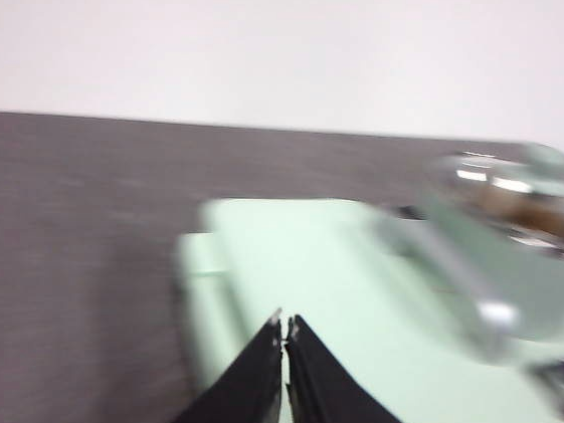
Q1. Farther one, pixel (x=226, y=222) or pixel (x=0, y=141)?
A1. pixel (x=0, y=141)

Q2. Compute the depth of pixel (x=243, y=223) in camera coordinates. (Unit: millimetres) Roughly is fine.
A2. 364 millimetres

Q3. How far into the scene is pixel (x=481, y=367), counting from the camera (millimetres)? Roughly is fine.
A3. 277 millimetres

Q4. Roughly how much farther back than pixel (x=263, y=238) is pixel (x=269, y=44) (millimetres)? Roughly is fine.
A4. 376 millimetres

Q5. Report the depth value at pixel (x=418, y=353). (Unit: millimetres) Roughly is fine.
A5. 277 millimetres

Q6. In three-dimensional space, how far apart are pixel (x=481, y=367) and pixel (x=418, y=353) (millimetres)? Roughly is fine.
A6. 39 millimetres

